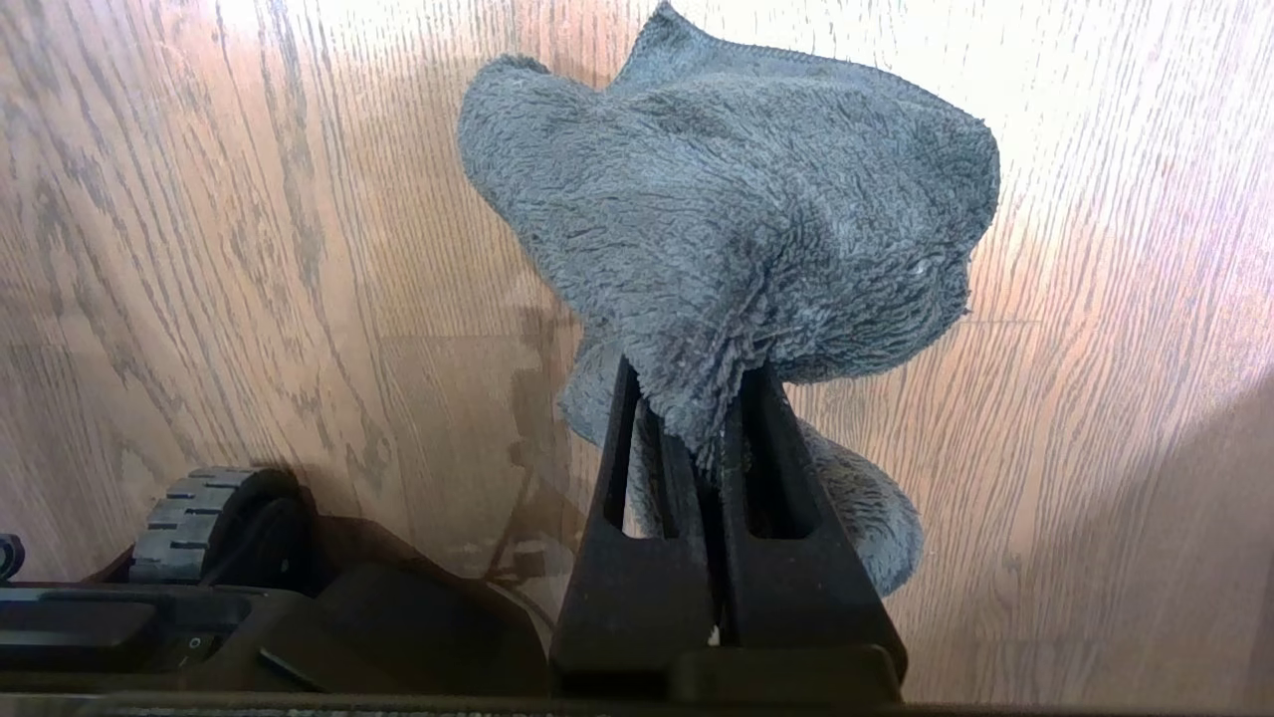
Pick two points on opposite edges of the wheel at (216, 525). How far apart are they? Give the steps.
Physical size ≈ 11.2 cm
Edge pixels: (148, 524), (307, 528)
Size in the image = √((307 − 148)² + (528 − 524)²) = 159 px
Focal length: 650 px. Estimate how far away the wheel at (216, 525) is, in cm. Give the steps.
Depth = focal length × physical size / size in the image = 650 × 11.2 / 159 = 45.8 cm
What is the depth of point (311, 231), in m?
0.470
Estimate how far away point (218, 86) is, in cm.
43.6
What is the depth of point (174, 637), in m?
0.353
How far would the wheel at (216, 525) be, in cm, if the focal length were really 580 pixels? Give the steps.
Depth = focal length × physical size / size in the image = 580 × 11.2 / 159 = 40.9 cm
